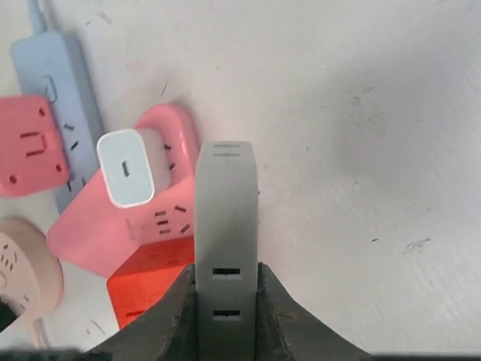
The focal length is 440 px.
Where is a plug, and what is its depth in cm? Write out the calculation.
Location: (226, 226)
Edges: (195, 254), (256, 255)
Span in the image = √((256 - 195)² + (255 - 254)²) = 61 px
Actual span ≈ 1.6 cm
Distance = focal length × actual span / span in the image = 440 × 1.6 / 61 = 11.5 cm
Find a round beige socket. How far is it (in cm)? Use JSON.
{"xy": [8, 266], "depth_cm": 40.2}
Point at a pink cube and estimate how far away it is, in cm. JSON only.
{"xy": [15, 144], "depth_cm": 29.2}
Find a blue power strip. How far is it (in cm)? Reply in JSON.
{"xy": [59, 73], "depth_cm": 31.5}
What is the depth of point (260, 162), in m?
0.296
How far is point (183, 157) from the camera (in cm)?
28.7
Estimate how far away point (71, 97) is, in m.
0.317
